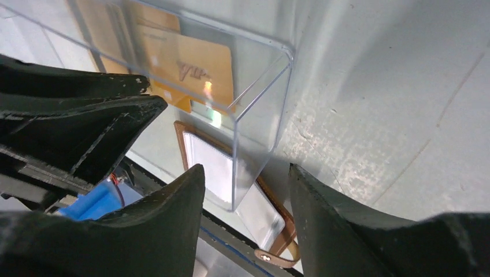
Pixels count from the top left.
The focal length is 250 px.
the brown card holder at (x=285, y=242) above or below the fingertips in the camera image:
Below
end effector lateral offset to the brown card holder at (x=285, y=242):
Right by 3 centimeters
